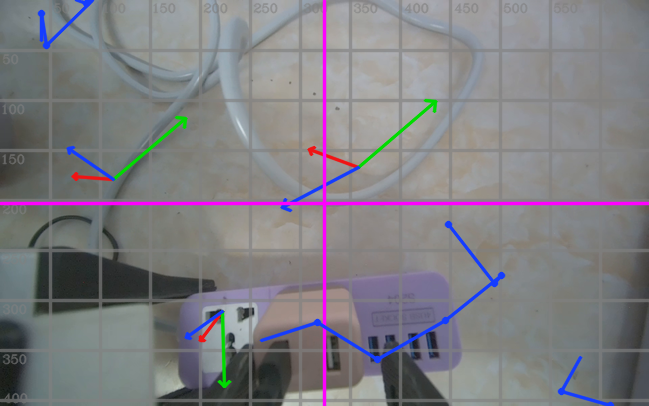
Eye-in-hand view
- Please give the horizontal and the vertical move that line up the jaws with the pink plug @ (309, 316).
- Left 0.2 inches, then up 0.8 inches
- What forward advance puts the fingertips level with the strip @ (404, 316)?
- About 0.7 inches
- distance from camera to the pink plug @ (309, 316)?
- About 3.2 inches
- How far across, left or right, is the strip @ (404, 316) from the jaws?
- Right 1.6 inches
